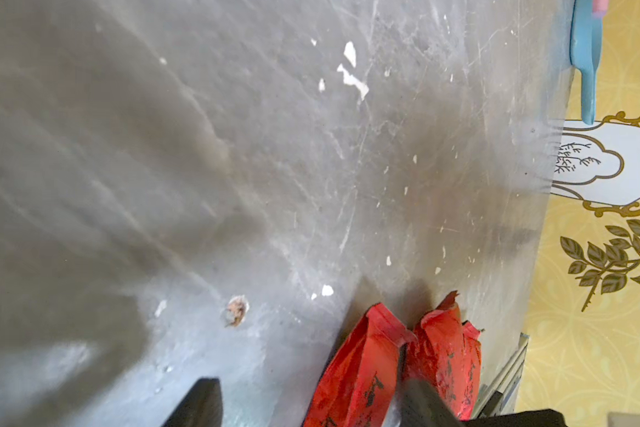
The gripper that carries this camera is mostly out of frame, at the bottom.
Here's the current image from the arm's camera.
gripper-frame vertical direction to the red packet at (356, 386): Down
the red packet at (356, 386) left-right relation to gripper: Right
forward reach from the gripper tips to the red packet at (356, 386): 4.8 cm
